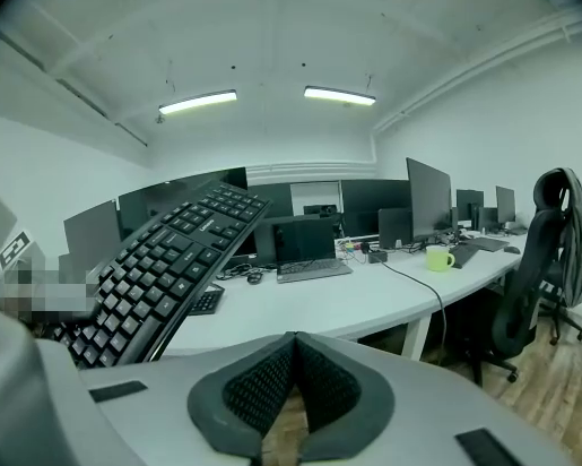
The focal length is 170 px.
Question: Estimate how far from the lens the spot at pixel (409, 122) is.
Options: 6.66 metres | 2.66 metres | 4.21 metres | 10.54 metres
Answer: 2.66 metres

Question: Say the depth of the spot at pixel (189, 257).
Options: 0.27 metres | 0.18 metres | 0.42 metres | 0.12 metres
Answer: 0.18 metres

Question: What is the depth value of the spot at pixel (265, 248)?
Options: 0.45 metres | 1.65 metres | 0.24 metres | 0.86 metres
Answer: 0.86 metres

